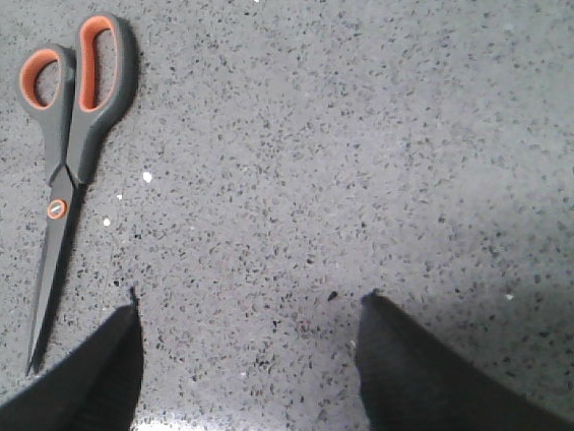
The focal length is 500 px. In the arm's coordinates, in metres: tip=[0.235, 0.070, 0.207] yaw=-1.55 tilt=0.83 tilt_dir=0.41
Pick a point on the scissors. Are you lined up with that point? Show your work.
Scissors: pixel (76, 123)
Going straight down, the gripper lands at: (346, 363)
Offset right in the image ≈ -0.132 m
Offset up in the image ≈ 0.132 m
Image right, in the arm's axes = (cos(yaw), sin(yaw)) = (cos(-1.55), sin(-1.55)) = (0.021, -1.000)
Image up, in the arm's axes = (-sin(yaw), cos(yaw)) = (1.000, 0.021)
Move = offset right × image right + offset up × image up = -0.132 × (0.021, -1.000) + 0.132 × (1.000, 0.021) = (0.129, 0.135) m
New position = tip + move = (0.235, 0.070) + (0.129, 0.135) = (0.364, 0.205) m
Distance to move = √(0.129² + 0.135²) = 0.187 m
Lined up (within 0.02 m)? 0.187 ≥ 0.02, so no
